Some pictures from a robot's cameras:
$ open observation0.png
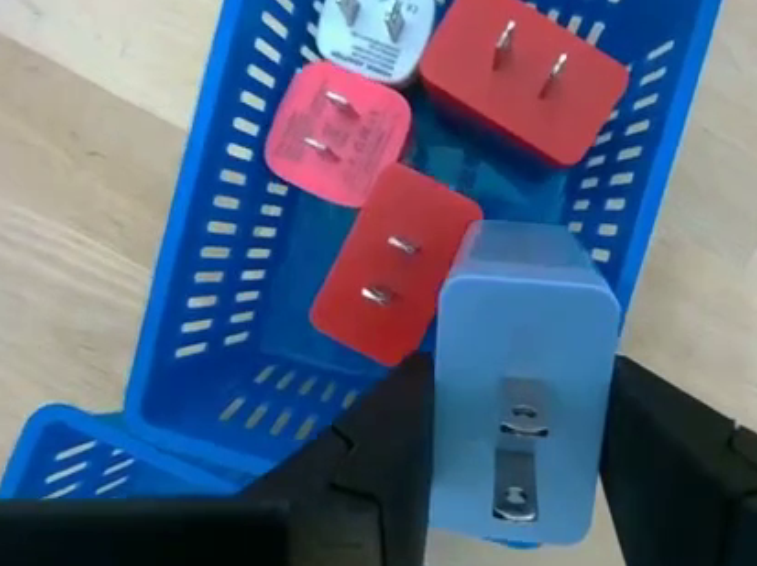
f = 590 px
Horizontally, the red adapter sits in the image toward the right.
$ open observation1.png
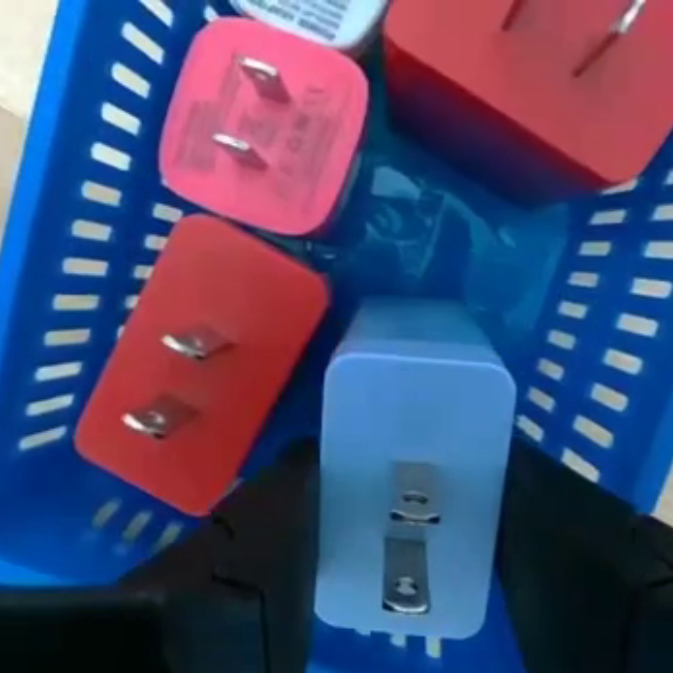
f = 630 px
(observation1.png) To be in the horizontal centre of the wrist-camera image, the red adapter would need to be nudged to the right.
